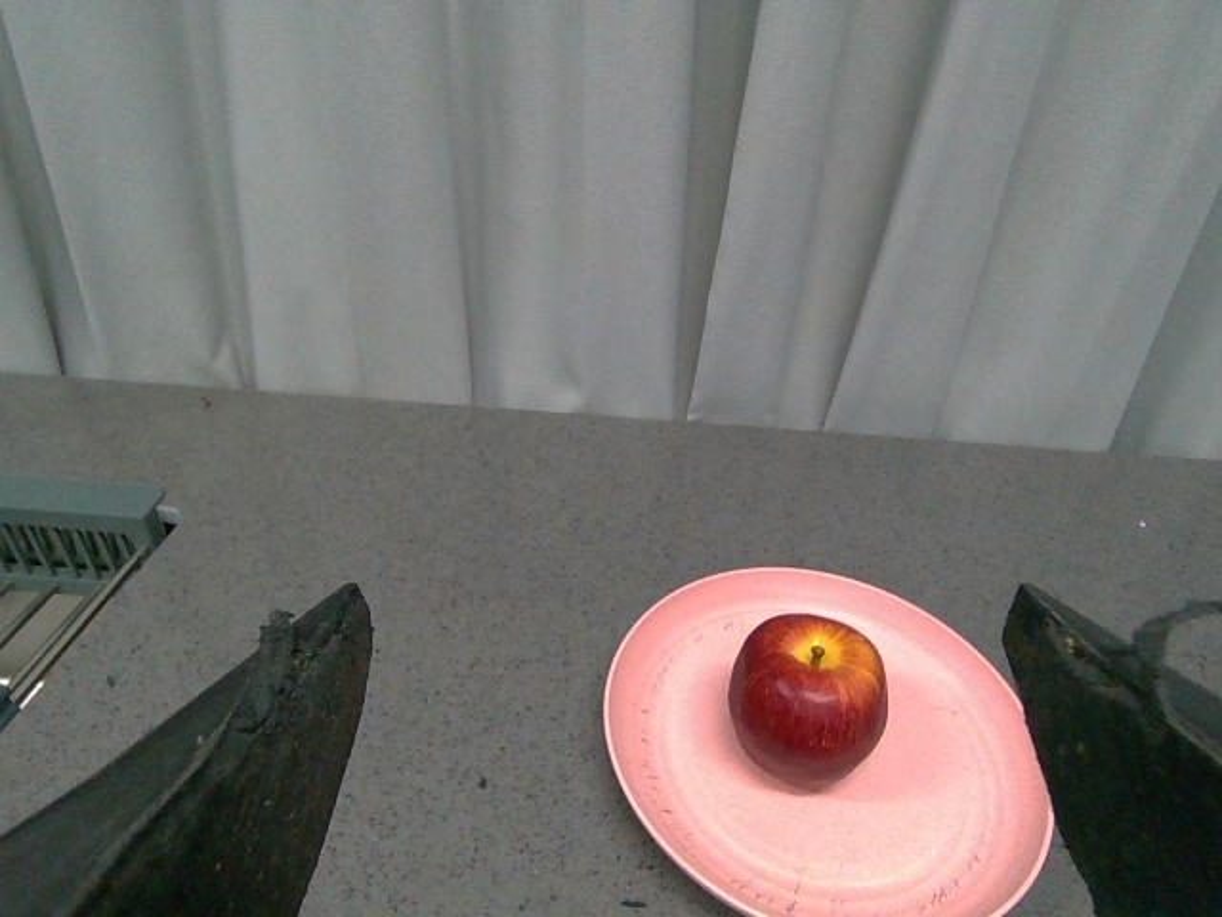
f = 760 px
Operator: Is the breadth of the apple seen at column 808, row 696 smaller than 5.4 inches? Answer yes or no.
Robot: yes
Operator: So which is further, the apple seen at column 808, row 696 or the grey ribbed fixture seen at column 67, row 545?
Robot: the grey ribbed fixture
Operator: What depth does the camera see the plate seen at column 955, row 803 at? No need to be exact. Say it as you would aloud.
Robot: fifteen inches
